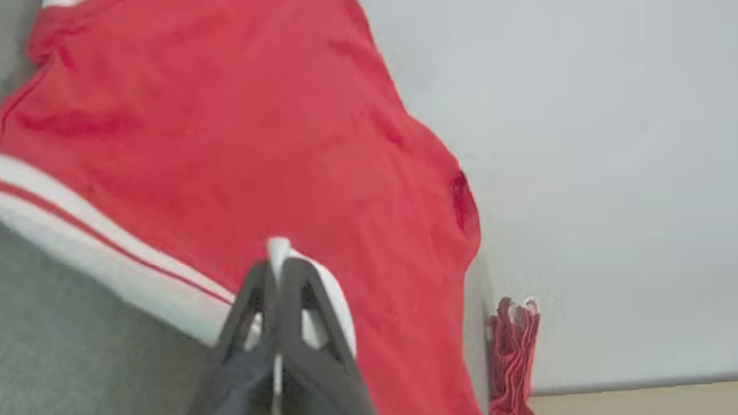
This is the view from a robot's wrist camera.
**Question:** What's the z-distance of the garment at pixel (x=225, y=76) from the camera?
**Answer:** 26.7 cm.

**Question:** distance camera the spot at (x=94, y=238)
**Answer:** 17.8 cm.

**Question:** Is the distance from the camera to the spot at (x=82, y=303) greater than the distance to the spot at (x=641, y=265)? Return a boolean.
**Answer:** False

